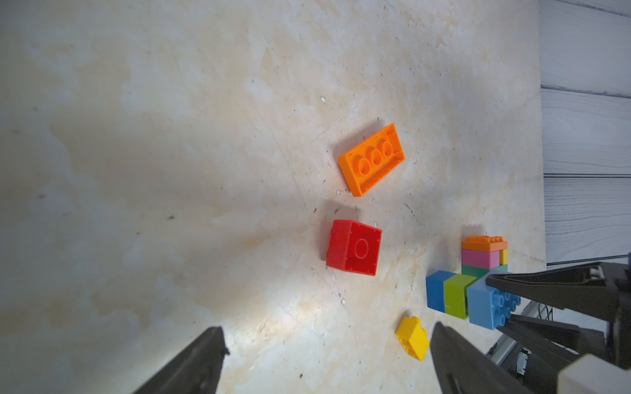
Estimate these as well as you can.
Q1. Should a rope on the blue brick at x=434, y=281 be pulled leftwards to centre it in the frame?
(1) no
(2) yes
A1. 2

Q2. Is the horizontal gap from the blue brick at x=434, y=281 to the left edge bigger than half the image width?
(1) no
(2) yes
A2. 2

Q3. In a y-up frame laid over the photo, is the y component of the offset vector from the blue brick at x=434, y=281 toward the orange brick at x=369, y=162 positive or negative?
(1) positive
(2) negative
A3. 1

